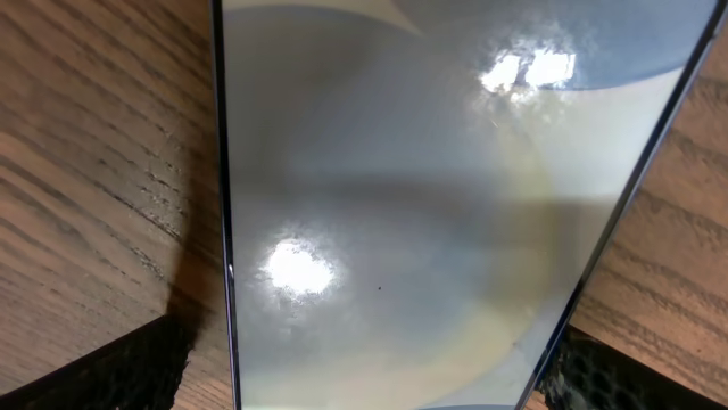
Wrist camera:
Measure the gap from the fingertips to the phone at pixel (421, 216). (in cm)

3.7 cm

